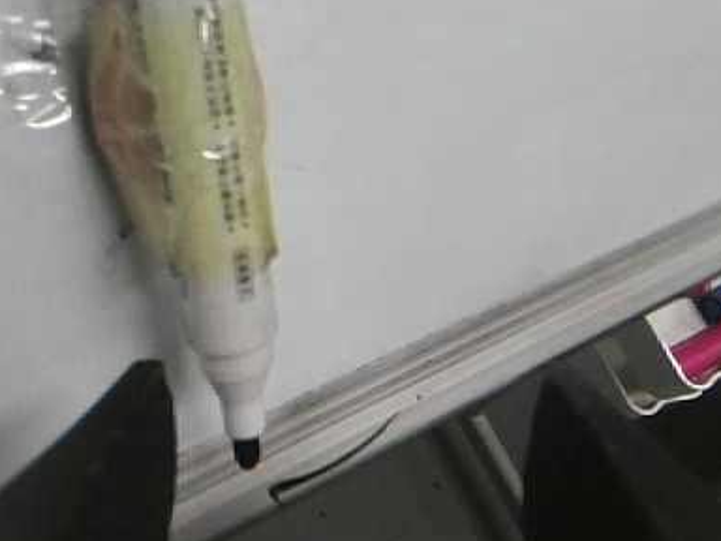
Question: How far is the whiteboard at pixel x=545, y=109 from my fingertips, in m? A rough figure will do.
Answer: around 0.12m

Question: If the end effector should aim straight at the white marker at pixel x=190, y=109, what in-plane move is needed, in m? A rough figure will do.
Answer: left by 0.02m and up by 0.03m

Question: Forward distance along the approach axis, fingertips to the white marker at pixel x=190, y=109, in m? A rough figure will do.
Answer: around 0.04m

